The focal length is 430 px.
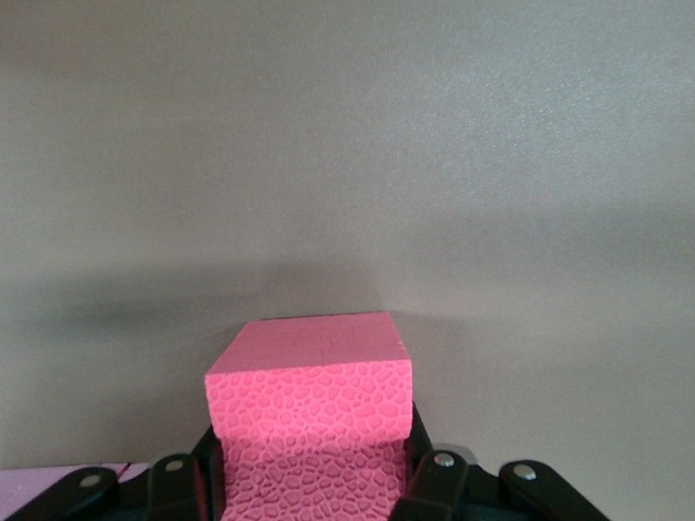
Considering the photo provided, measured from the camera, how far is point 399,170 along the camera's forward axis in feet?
0.578

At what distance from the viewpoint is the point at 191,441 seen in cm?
19.1

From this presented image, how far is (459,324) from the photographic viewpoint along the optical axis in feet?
0.605

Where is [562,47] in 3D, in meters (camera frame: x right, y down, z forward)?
(0.086, -0.085, 0.170)

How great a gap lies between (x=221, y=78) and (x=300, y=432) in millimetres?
138

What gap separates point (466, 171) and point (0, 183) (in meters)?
0.196

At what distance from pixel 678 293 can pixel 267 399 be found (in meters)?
0.177

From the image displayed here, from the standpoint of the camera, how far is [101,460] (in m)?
0.195

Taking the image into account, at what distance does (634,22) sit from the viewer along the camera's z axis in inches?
6.61

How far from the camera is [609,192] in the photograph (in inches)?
6.95

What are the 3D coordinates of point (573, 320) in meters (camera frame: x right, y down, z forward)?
(0.098, 0.026, 0.183)

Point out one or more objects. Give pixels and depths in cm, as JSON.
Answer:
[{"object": "red block", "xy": [310, 428], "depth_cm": 12.3}]

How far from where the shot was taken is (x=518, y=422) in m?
0.190

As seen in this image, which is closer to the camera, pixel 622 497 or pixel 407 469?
pixel 407 469

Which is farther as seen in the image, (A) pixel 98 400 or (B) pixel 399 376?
(A) pixel 98 400

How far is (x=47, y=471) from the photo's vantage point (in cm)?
19.5

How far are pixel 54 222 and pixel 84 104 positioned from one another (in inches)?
2.01
